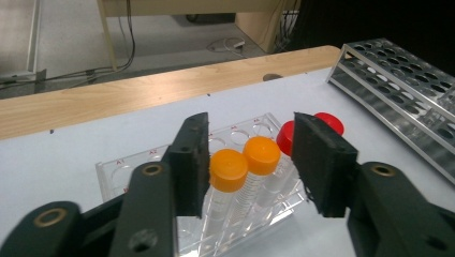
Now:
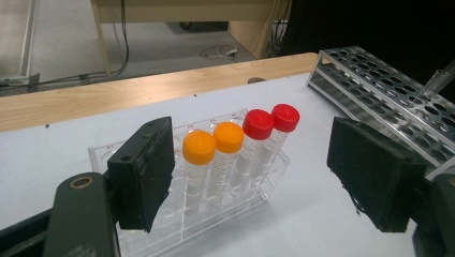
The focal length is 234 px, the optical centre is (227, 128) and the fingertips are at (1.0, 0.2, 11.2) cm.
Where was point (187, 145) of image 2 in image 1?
[215, 168]
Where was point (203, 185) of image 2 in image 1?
[228, 209]
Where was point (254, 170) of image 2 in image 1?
[284, 186]
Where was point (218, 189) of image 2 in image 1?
[244, 209]
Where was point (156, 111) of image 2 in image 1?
[167, 113]
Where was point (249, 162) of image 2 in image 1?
[279, 179]
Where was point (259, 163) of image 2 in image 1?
[289, 178]
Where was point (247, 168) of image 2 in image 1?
[276, 186]
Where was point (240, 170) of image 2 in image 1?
[269, 188]
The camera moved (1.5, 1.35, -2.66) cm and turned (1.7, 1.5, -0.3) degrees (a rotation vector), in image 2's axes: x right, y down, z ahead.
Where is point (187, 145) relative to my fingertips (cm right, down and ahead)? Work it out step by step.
Match in image 1: (215, 168)
Lens distortion: small
With the camera's turn undone = (215, 168) rotated by (-1.7, -1.5, 0.3) degrees = (209, 175)
Shift in y = 175 − 145 = 30 px
Pixels from centre = 175 − 128 = 47 px
Depth = (focal length × move down − pixels from centre × move ahead) / shift = (234 × 1.35 − 47 × (-2.66)) / 30 = (315.9 − (-125.02)) / 30 = 440.92 / 30 = 14.7 cm
Right of the camera = (x − centre x) × depth / focal length = (187 − 227) × 14.7 / 234 = -2.5 cm
Down from the camera = (y − centre y) × depth / focal length = (145 − 128) × 14.7 / 234 = 1.1 cm
From the fingertips = (right, down, depth) − fingertips = (-2.5, 1.1, 14.7) − (1.0, 0.2, 11.2) = (-3.5, 0.9, 3.5) cm
Would the fingertips close on that exact spot? no
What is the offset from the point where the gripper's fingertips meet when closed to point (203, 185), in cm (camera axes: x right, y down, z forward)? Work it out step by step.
Match in image 1: (228, 209)
Lens distortion: small
With the camera's turn undone = (228, 209) rotated by (-1.7, -1.5, 0.3) degrees = (221, 217)
Shift in y = 217 − 185 = 32 px
Pixels from centre = 217 − 128 = 89 px
Depth = (focal length × move down − pixels from centre × move ahead) / shift = (234 × 1.35 − 89 × (-2.66)) / 32 = (315.9 − (-236.74)) / 32 = 552.64 / 32 = 17.3 cm
Right of the camera = (x − centre x) × depth / focal length = (203 − 227) × 17.3 / 234 = -1.8 cm
Down from the camera = (y − centre y) × depth / focal length = (185 − 128) × 17.3 / 234 = 4.2 cm
From the fingertips = (right, down, depth) − fingertips = (-1.8, 4.2, 17.3) − (1.0, 0.2, 11.2) = (-2.8, 4.0, 6.1) cm
Would the fingertips close on that exact spot? no
